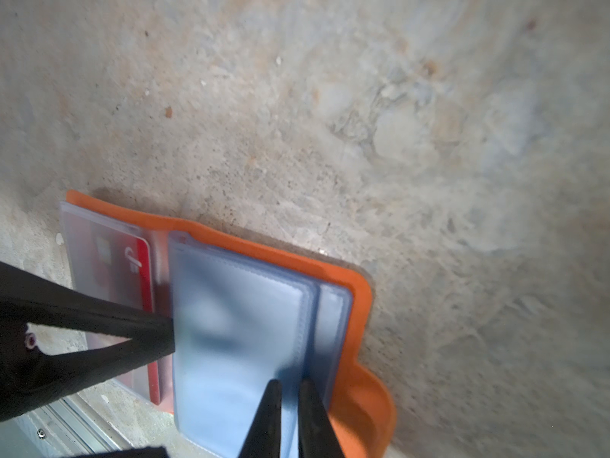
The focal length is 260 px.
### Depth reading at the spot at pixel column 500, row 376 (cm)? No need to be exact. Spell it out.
seven centimetres

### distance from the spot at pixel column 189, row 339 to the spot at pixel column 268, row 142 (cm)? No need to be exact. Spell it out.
eight centimetres

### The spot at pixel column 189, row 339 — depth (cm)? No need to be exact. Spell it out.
ten centimetres

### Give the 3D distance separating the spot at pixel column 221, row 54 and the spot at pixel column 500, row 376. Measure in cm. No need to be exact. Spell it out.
twelve centimetres

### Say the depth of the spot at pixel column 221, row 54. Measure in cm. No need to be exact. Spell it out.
eight centimetres

